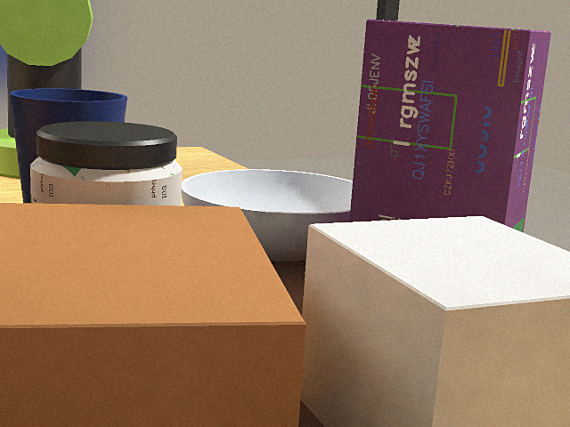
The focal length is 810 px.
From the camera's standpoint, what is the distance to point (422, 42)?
18.13 inches

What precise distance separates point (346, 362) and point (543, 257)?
0.294 ft

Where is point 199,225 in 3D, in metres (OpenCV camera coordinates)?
(-0.040, 0.006, 0.383)

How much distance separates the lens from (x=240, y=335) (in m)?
0.268

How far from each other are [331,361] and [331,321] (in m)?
0.017

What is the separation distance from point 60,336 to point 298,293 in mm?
268

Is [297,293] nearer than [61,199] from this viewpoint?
No

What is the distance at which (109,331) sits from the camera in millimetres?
259

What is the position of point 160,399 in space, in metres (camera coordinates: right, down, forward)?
(-0.041, 0.062, 0.269)

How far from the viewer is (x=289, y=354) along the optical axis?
273mm

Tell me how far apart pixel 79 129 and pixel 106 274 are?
16.2 cm

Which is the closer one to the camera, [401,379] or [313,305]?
[401,379]

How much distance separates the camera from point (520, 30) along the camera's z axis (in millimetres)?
435

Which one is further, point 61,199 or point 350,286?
point 61,199

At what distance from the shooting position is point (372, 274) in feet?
0.994

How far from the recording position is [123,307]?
27.4 cm

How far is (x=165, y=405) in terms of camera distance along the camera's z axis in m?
0.269
